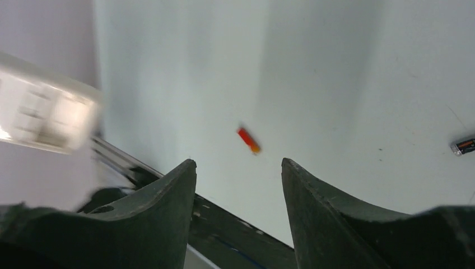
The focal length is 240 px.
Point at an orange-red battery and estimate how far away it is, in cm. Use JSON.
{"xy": [250, 141], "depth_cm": 33.6}
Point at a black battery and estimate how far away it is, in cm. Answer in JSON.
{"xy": [462, 148], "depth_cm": 19.9}
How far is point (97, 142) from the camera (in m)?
0.650
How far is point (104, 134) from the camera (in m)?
0.613
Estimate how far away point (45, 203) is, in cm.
62.0
